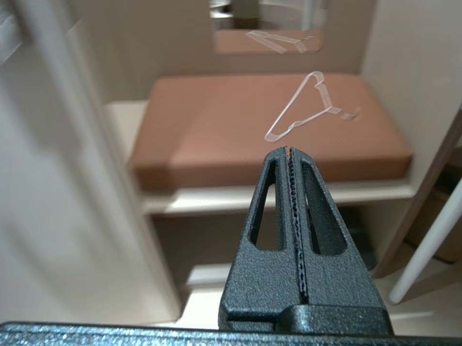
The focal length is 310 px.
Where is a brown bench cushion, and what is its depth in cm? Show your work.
Position in the image: (218, 125)
Edges: (136, 136), (392, 122)
Apparent size = sqrt((392 - 136)^2 + (136 - 122)^2) = 256 px
Real size: about 66.6 cm
Distance from the camera = focal length * real size / apparent size = 310 * 66.6 / 256 = 80.6 cm
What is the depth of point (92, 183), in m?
0.527
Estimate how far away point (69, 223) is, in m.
0.584
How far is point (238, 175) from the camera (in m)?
0.739
